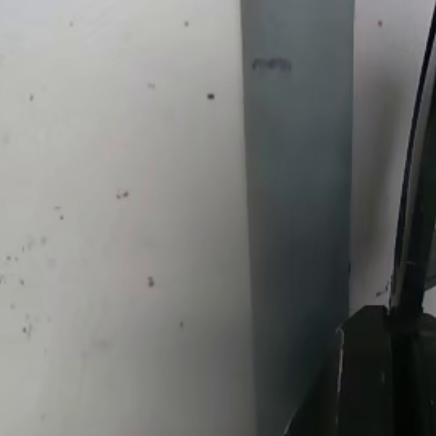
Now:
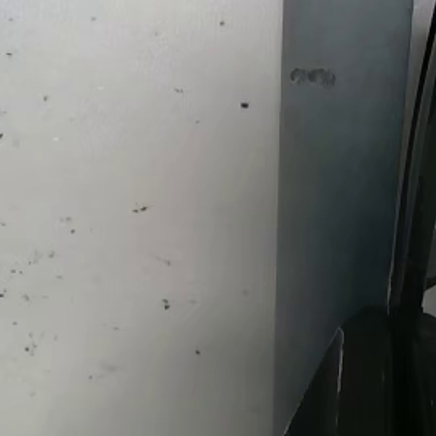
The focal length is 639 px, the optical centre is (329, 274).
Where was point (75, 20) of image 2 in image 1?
[54, 26]
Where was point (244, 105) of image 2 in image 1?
[210, 96]
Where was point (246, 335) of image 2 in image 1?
[224, 305]
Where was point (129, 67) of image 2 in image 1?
[106, 66]
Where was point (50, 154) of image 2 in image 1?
[38, 148]
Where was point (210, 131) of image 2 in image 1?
[181, 121]
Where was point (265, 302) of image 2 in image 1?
[240, 274]
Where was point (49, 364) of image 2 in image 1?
[45, 343]
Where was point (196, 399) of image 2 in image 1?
[182, 369]
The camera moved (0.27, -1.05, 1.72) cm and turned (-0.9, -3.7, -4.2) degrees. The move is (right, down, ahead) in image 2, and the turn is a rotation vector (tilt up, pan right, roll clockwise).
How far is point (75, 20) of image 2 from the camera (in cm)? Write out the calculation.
Same point in image 1: (54, 26)
Lens distortion: small
Corrected for the turn = (54, 26) rotated by (0.9, 3.7, 4.2) degrees = (119, 3)
Disparity in x = 119 − 75 = 44 px
Pixels from centre = 119 − 329 = -210 px
Depth = (focal length × move right − pixels from centre × move ahead) ÷ disparity = (639 × 0.27 − (-210) × 1.72) ÷ 44 = (172.53 − (-361.2)) ÷ 44 = 533.73 ÷ 44 = 12.1 cm
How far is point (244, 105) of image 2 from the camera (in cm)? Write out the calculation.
Same point in image 1: (210, 96)
Lens distortion: small
Corrected for the turn = (210, 96) rotated by (0.9, 3.7, 4.2) degrees = (265, 80)
Disparity in y = 80 − 105 = -25 px
Pixels from centre = 80 − 274 = -194 px
Depth = (focal length × move down − pixels from centre × move ahead) ÷ disparity = (639 × (-1.05) − (-194) × 1.72) ÷ (-25) = (-670.95 − (-333.68)) ÷ (-25) = -337.27 ÷ (-25) = 13.5 cm
